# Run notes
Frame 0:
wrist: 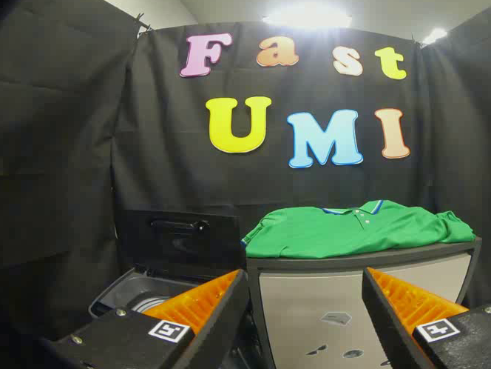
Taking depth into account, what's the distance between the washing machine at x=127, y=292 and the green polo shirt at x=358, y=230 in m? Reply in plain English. 0.634 m
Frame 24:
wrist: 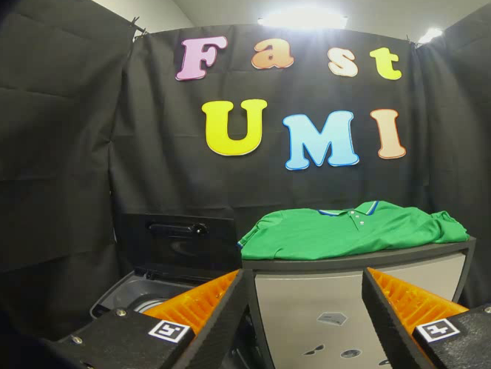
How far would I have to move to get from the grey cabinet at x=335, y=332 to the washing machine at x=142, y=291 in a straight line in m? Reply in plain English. ~0.557 m
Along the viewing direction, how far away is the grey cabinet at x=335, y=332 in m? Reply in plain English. That's 0.345 m.
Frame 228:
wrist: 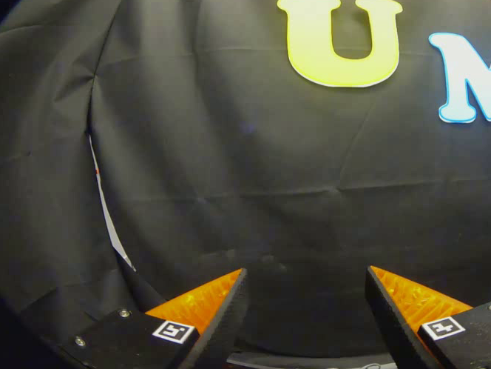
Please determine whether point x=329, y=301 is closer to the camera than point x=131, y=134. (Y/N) N
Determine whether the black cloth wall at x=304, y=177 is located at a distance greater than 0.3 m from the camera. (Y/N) Y
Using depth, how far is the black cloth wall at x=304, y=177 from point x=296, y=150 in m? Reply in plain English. Just about 0.074 m.
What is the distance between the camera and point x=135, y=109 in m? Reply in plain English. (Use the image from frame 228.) Roughly 0.504 m.
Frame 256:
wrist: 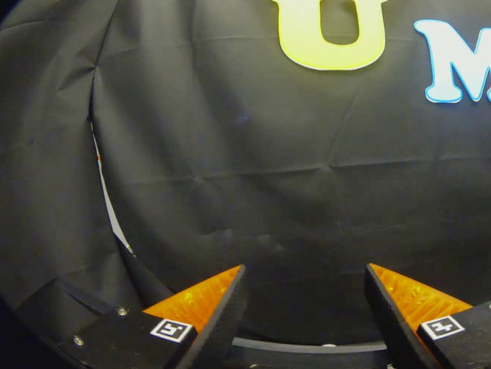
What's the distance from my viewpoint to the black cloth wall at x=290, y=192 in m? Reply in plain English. The depth is 0.587 m.
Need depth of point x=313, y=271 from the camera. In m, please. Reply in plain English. Maybe 0.647 m.
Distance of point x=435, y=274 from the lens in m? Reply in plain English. 0.576 m or so.
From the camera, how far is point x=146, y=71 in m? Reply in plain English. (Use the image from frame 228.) Around 0.487 m.
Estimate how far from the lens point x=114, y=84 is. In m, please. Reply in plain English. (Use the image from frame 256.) It's about 0.501 m away.
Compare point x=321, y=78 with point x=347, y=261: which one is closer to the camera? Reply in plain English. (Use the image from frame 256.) I'd say point x=321, y=78.
